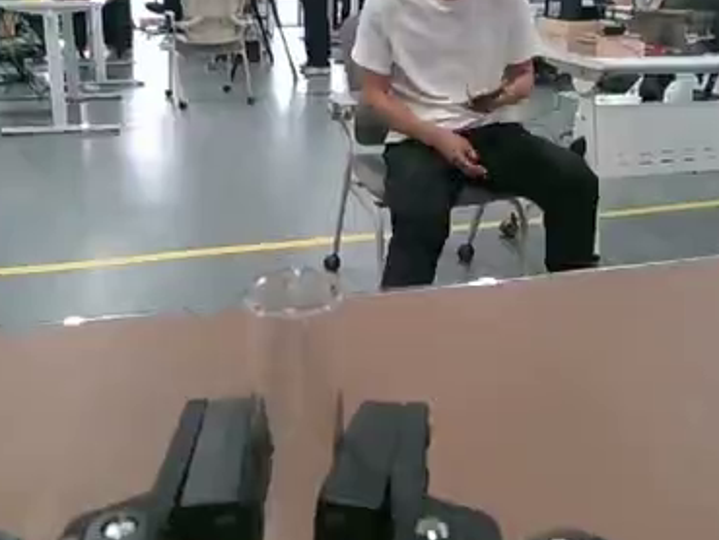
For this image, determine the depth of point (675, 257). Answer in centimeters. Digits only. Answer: 272.6
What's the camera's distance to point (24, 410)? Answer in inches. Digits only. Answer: 20.2
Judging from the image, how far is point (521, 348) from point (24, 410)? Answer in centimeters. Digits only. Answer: 37.0
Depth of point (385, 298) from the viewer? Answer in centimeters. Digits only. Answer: 68.6
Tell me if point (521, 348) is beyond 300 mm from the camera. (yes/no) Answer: Yes.
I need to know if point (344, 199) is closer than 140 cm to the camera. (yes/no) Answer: No.
